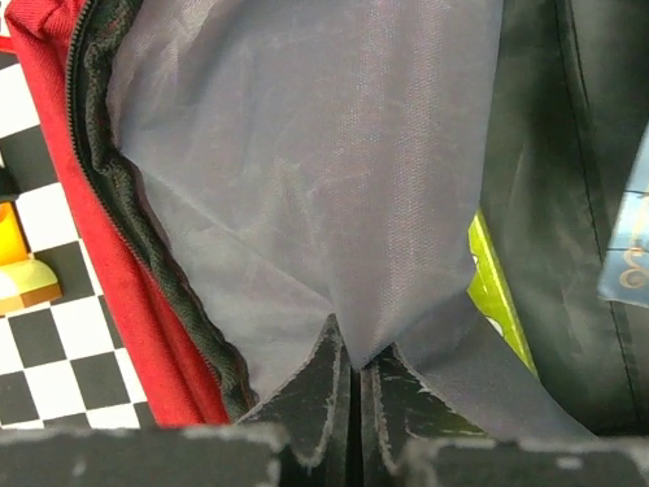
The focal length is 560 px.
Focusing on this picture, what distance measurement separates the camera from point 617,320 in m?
0.251

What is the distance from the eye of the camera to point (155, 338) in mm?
273

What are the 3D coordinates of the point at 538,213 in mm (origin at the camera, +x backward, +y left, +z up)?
(-255, -100, 14)

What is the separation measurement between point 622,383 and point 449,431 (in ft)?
0.745

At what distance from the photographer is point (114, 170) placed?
236 millimetres

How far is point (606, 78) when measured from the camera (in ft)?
0.766

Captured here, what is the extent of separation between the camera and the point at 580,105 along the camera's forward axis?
0.784 ft

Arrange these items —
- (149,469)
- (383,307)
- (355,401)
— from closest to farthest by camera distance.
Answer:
(149,469), (355,401), (383,307)

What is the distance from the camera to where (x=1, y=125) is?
1.185 ft

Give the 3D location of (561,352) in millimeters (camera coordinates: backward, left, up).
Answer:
(-263, -115, -53)

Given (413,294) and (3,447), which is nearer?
(3,447)

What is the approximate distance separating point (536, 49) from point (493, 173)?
0.188 ft

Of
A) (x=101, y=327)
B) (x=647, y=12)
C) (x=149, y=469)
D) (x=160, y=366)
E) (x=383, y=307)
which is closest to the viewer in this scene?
(x=149, y=469)

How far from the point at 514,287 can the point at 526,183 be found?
49mm

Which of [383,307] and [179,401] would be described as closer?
[383,307]

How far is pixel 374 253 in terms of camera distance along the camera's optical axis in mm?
127

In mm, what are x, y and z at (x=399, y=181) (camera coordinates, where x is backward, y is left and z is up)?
(-131, -18, 14)

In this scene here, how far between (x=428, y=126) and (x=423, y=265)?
0.111ft

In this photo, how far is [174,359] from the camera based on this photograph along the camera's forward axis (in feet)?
0.904

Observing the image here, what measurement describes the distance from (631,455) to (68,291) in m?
0.383

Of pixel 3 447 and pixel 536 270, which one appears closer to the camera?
pixel 3 447

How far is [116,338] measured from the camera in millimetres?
364

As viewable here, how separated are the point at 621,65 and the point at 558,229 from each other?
0.074 metres
